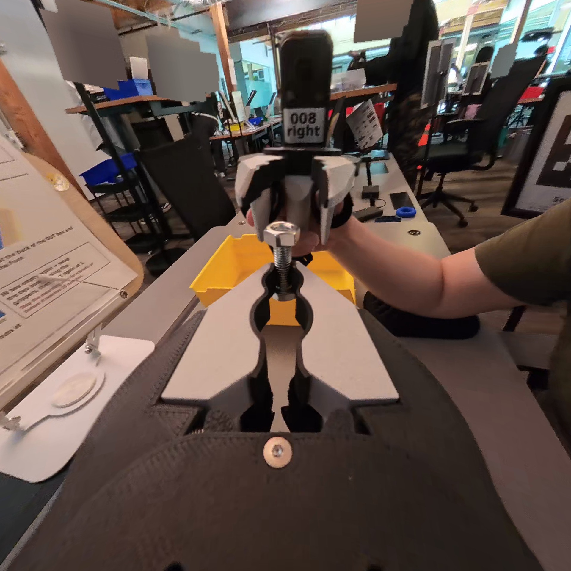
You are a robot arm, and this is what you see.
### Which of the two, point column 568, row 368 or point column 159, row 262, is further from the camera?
I'd go with point column 159, row 262.

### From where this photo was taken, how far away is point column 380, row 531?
That's 0.040 m.

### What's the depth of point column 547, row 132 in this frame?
0.558 m or so.

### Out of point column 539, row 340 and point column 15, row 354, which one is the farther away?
It would be point column 539, row 340.

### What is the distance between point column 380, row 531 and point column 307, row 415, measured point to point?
Looks like 0.315 m.

